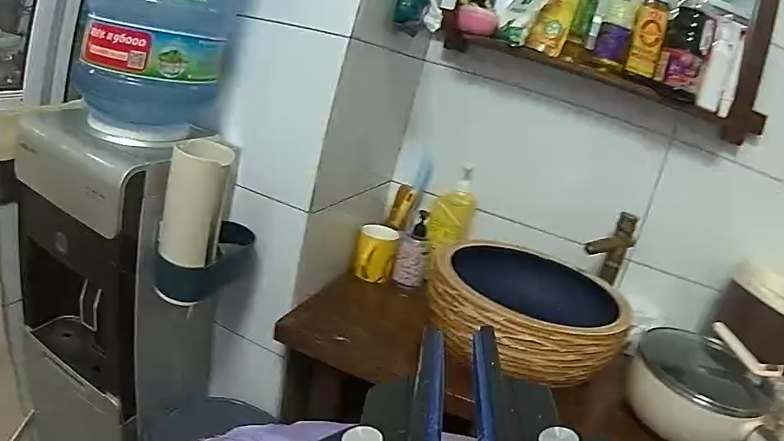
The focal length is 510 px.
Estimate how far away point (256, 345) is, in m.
0.922
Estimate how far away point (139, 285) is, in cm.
66.2
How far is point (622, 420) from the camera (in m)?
0.797
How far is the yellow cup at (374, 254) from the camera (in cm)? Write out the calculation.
Physical size: about 12.3 cm
Opposite edges: (369, 281), (381, 225)
Size in pixels = sqrt((381 - 369)^2 + (281 - 225)^2) = 57 px
Distance = focal length * physical size / size in pixels = 510 * 12.3 / 57 = 110.1 cm
